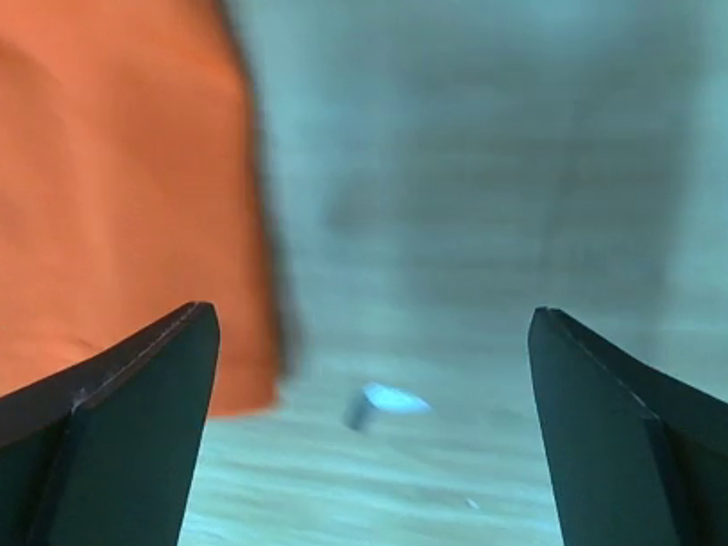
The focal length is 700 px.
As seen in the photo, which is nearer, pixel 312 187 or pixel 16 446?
pixel 16 446

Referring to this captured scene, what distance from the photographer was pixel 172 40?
0.515ft

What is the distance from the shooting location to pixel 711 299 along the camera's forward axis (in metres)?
0.146

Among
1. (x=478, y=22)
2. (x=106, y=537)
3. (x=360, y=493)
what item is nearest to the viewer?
(x=106, y=537)

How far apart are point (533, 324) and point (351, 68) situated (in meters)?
0.069

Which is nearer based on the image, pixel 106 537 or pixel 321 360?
pixel 106 537

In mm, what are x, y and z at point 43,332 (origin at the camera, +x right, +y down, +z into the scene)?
(-88, 16, 195)

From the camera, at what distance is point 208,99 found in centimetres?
16.1

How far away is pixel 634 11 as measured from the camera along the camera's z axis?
0.129 m

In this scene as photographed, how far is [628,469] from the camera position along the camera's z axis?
9.2cm

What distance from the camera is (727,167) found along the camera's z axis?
0.135 m

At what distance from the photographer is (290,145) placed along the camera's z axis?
0.166 metres

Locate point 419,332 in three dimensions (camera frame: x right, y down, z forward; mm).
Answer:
(14, 14, 174)

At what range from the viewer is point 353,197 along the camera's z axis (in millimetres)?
166

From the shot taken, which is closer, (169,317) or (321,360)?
(169,317)

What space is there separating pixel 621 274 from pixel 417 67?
0.207ft

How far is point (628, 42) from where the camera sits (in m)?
0.132

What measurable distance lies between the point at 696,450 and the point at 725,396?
0.299 feet

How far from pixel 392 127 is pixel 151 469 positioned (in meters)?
0.086

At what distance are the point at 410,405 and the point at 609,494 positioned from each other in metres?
0.087

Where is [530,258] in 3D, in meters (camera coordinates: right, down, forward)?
(0.037, -0.003, 0.157)

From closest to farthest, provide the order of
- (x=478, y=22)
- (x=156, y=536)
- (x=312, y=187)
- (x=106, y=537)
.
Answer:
1. (x=106, y=537)
2. (x=156, y=536)
3. (x=478, y=22)
4. (x=312, y=187)

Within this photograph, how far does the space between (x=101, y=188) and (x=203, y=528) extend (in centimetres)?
11.8
